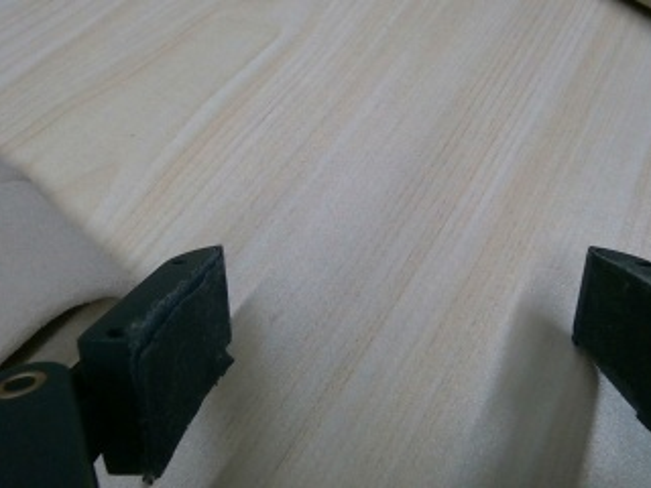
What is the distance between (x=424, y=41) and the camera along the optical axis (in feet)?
0.493

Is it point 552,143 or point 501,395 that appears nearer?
point 501,395

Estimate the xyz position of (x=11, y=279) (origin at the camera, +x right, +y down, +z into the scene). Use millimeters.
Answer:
(-71, 8, 107)

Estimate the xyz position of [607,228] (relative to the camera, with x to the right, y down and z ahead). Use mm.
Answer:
(76, -4, 112)

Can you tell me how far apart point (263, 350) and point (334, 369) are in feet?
0.057

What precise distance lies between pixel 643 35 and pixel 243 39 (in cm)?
14.1

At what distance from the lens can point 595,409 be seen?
0.303 ft

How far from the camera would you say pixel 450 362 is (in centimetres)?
10.0

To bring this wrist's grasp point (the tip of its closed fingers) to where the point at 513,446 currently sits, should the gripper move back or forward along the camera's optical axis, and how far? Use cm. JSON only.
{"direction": "back", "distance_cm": 2.2}

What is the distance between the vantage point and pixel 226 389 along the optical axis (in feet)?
0.334

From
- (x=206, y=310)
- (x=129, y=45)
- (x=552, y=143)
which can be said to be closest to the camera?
(x=206, y=310)

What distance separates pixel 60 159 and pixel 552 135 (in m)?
0.146

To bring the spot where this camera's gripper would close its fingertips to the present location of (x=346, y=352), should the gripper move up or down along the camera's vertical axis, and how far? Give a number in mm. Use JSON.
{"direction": "down", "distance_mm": 18}

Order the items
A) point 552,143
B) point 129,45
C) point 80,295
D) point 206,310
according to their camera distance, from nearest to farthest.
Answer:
point 206,310
point 80,295
point 552,143
point 129,45

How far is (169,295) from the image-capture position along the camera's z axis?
0.071m

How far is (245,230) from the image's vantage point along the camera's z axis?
12.0 centimetres

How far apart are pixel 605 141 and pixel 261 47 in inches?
4.54

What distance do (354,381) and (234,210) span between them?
0.056 meters

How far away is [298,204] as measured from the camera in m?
0.123

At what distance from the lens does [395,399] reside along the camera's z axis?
97mm

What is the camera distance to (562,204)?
11.6cm

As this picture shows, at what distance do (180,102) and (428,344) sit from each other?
10.6cm

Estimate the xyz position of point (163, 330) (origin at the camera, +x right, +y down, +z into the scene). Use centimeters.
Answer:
(-2.4, 1.3, 6.7)

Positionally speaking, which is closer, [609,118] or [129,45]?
[609,118]

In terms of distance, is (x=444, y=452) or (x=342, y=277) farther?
(x=342, y=277)

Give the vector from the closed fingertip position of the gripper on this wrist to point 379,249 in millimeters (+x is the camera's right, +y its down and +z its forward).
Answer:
(-5, -6, 3)

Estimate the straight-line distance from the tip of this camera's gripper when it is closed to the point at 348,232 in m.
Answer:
0.018
